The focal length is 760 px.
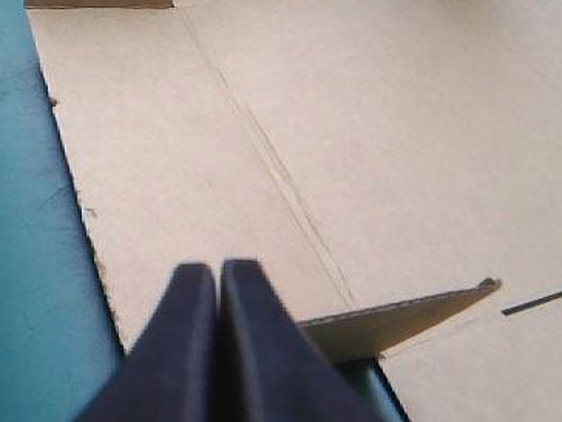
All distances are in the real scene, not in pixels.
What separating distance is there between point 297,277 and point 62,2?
0.26 meters

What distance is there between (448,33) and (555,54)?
6.2 cm

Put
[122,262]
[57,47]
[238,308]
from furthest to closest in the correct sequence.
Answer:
[57,47]
[122,262]
[238,308]

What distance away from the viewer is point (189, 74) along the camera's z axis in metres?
0.44

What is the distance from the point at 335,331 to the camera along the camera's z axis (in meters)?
0.27

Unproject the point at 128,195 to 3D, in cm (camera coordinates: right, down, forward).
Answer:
(-7.4, -0.7, 37.1)

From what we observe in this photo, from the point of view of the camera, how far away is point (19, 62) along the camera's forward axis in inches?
17.42

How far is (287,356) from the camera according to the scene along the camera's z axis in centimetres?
9.0

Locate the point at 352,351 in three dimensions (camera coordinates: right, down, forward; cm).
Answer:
(2.6, 5.2, 30.0)

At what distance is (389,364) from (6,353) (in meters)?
0.15

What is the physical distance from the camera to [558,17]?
1.612ft

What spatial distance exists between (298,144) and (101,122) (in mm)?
108

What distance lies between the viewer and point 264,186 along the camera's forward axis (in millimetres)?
379

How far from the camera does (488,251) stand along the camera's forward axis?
1.170 feet

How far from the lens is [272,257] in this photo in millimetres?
348

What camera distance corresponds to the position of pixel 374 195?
0.38m

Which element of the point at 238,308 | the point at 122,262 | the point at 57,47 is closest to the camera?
the point at 238,308

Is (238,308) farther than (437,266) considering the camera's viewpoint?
No

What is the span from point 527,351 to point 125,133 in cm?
21.7

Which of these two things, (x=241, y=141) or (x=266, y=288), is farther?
(x=241, y=141)

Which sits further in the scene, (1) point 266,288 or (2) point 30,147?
(2) point 30,147

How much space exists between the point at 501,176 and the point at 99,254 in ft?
0.65

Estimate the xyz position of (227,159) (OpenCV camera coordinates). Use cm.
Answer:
(-2.7, -2.6, 39.1)
